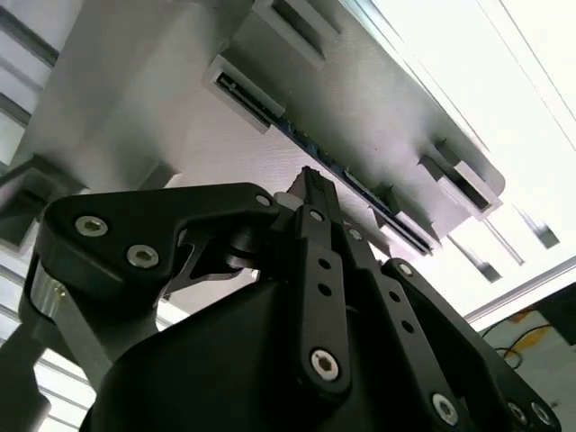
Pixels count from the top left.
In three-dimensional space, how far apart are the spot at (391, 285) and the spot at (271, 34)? My estimate is 5 inches.
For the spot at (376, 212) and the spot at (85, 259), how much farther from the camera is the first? Around 5 inches deeper.
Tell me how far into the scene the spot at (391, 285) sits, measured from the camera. About 4 inches.
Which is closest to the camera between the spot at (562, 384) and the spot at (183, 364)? The closer one is the spot at (183, 364).
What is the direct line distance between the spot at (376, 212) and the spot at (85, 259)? About 6 inches, straight-line.
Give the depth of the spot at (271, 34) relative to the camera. Estimated at 6 inches.
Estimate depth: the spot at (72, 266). 3 inches or so.
